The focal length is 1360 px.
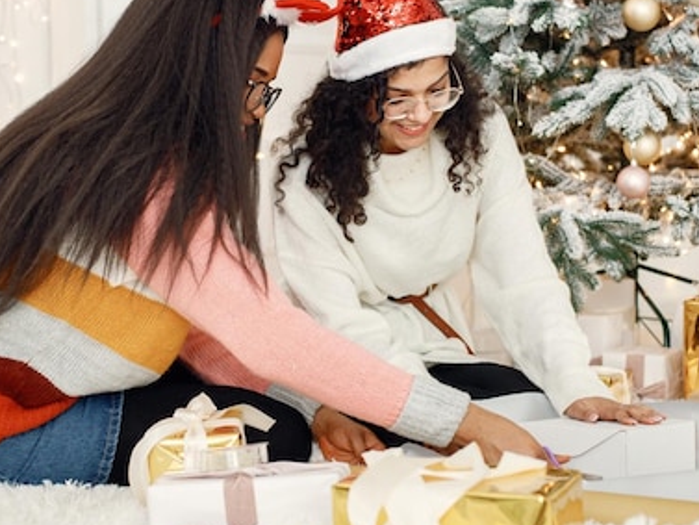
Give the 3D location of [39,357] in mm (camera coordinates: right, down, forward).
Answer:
(-406, 124, 1798)

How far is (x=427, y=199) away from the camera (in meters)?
2.24

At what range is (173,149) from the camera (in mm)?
1707

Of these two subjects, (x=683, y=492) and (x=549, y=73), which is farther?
(x=549, y=73)

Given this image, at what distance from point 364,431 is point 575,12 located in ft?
3.81

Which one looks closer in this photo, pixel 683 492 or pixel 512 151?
pixel 683 492

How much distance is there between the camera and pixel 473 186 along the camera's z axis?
2261 mm

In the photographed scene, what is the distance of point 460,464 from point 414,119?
735mm

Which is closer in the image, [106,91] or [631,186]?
[106,91]

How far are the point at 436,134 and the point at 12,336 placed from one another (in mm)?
821

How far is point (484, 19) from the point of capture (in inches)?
111

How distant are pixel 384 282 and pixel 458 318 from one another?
213 mm

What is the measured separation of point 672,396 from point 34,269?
1470 mm

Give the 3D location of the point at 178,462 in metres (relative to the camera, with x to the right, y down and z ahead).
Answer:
(-0.22, 0.26, 1.75)

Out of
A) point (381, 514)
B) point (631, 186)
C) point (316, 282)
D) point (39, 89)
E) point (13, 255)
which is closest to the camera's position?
point (381, 514)

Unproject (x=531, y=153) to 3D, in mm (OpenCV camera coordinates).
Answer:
(409, -246, 3042)

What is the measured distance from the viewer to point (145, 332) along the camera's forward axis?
5.93ft

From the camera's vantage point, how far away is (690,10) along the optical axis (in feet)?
9.01

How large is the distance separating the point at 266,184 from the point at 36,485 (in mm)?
1686

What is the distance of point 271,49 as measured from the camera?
1823 millimetres

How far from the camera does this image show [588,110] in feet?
9.04

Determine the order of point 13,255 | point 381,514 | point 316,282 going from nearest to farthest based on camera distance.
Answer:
1. point 381,514
2. point 13,255
3. point 316,282

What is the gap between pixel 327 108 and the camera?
2.20m
